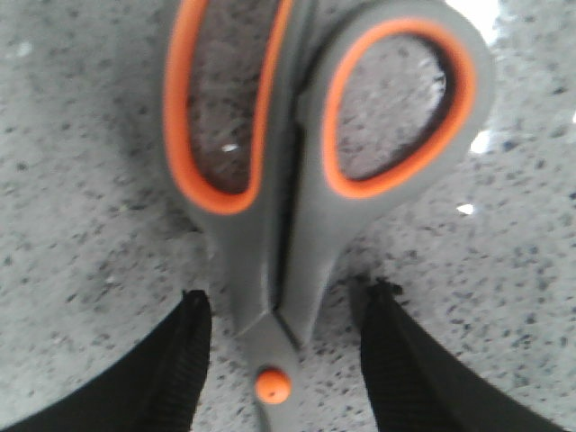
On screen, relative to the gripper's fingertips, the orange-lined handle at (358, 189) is higher.
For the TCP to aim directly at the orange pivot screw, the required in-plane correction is 0.2 inches to the left and 1.0 inches down.
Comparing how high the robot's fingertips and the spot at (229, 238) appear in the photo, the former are lower.
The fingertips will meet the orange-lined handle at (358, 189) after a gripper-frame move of 0.7 inches to the right, 1.4 inches up and 0.3 inches forward.
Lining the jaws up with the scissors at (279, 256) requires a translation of 0.1 inches to the left and 0.6 inches up.
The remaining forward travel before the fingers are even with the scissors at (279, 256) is 0.4 inches.
